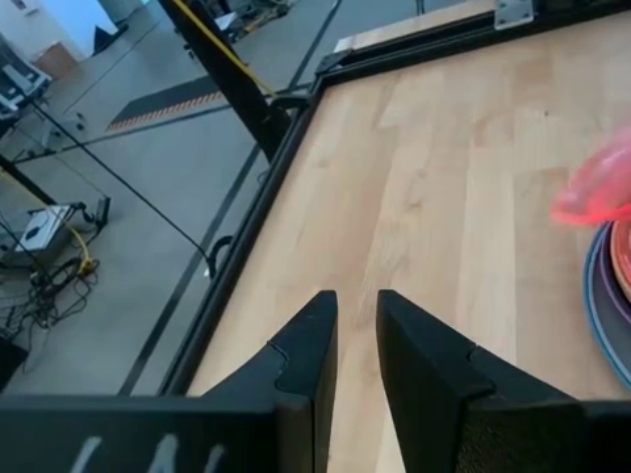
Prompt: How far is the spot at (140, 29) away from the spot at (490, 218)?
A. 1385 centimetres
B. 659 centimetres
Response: B.

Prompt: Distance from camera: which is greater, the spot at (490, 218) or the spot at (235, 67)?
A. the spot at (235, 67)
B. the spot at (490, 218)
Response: A.

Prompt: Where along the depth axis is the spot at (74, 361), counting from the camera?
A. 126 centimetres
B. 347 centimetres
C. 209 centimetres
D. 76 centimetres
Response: C.

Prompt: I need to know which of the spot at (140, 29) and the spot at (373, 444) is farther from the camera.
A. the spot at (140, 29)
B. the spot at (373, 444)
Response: A.

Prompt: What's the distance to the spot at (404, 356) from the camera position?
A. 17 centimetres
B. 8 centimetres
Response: B.

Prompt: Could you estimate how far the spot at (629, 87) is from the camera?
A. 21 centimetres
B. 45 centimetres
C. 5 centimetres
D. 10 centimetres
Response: B.

